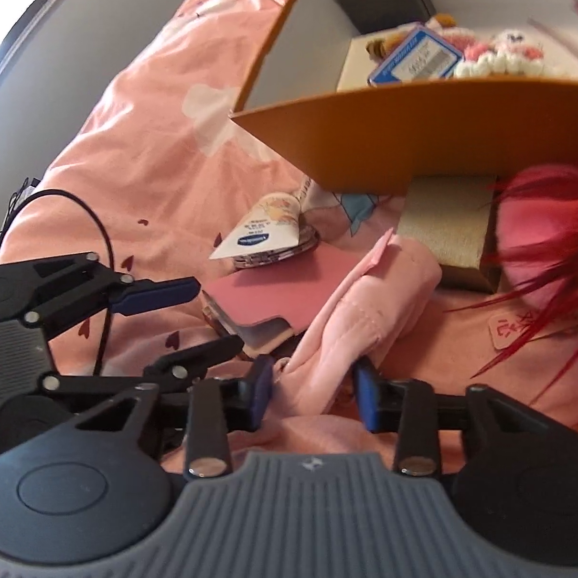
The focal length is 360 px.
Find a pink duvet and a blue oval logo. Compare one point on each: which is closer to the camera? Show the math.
Pink duvet: at (159, 160), depth ≈ 30.9 cm
Blue oval logo: at (257, 238), depth ≈ 23.8 cm
Depths: 23.8 < 30.9
Closer: blue oval logo
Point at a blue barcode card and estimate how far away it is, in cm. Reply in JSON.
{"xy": [422, 57], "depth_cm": 18.7}
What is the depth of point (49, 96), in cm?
98.6
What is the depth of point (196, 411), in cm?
7.8
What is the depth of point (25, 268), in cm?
14.9
